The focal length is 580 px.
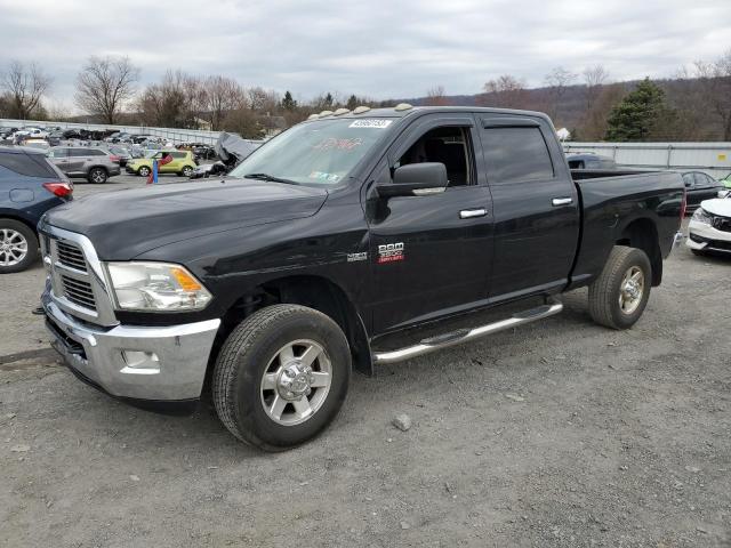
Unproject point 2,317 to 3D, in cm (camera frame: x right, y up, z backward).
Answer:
(-364, -44, -588)

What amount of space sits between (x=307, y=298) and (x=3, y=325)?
367 centimetres

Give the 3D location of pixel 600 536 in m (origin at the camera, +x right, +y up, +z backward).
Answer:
(1.10, -1.23, -2.74)

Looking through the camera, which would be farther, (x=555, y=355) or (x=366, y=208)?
(x=555, y=355)

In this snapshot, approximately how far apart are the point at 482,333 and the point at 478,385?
0.42m

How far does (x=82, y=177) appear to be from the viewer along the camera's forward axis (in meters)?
26.9

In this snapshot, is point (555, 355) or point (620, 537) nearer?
point (620, 537)

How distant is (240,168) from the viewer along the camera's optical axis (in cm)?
464

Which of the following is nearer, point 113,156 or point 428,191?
point 428,191

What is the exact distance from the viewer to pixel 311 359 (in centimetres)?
341

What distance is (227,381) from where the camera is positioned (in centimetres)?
309

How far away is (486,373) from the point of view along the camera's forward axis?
15.3 ft

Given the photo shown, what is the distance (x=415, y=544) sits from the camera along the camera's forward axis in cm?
266

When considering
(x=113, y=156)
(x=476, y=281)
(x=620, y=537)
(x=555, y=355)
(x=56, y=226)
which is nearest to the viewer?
(x=620, y=537)

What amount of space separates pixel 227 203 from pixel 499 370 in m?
2.66

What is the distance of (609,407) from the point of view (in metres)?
4.12

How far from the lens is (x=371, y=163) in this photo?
12.2 ft

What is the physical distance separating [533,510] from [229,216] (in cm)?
219

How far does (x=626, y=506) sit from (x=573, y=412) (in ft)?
3.55

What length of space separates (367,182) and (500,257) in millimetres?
1310

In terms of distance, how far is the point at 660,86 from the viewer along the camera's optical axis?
4612 centimetres

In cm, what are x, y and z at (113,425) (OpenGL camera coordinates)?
(-160, -96, -371)

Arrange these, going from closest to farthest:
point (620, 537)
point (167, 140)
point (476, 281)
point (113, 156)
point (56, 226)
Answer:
point (620, 537) → point (56, 226) → point (476, 281) → point (113, 156) → point (167, 140)
